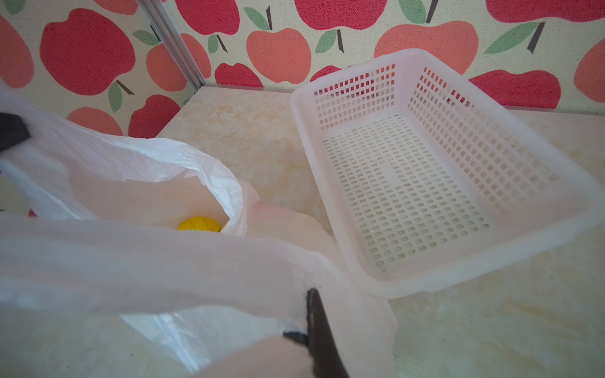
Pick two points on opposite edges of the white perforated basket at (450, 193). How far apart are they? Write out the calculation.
Physical span ≈ 26.4 cm
Edge pixels: (323, 203), (530, 130)
Apparent span = √((530 - 323)² + (203 - 130)²) = 219 px
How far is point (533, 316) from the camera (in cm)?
24.6
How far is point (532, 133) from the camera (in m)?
0.254
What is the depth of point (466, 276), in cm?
19.1
